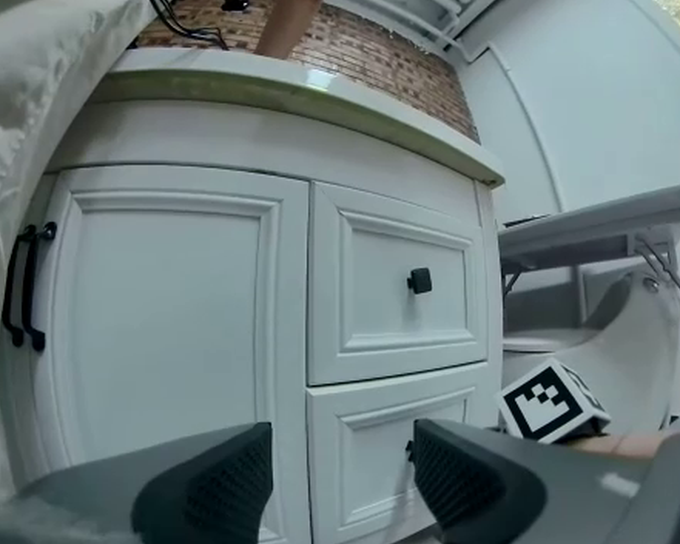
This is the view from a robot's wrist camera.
The cabinet door located at (171, 352) and the spot at (227, 281): distance? -> 82mm
Distance of the spot at (319, 102) relative to the spot at (182, 228)? -> 205mm
What's the depth of the spot at (227, 258) in this frame? -> 205mm
What's the depth of the spot at (215, 125) in this frame? -> 218mm
How far away does the spot at (537, 187) sit from the point where this was shot? -> 916mm
Which one is farther, camera-wise: the spot at (377, 330) or the cabinet door located at (171, 352)? -> The spot at (377, 330)
Say the depth of the spot at (227, 281). -> 202mm
